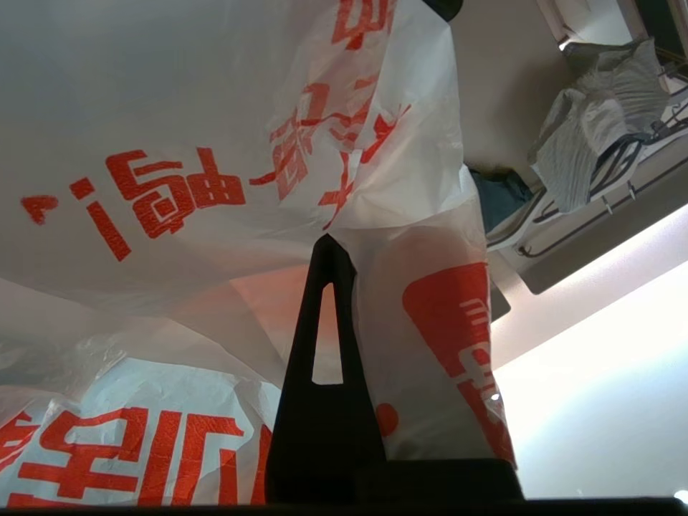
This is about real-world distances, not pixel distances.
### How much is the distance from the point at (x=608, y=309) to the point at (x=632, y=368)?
0.2 metres

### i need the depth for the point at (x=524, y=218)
1.2 metres

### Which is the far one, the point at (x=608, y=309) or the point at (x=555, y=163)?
the point at (x=608, y=309)

